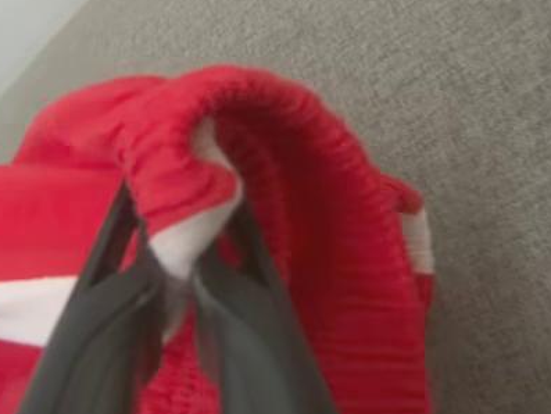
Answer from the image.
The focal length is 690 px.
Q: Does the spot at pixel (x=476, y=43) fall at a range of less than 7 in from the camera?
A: yes
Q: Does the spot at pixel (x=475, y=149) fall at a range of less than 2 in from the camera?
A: no
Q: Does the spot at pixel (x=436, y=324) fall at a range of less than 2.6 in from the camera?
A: no
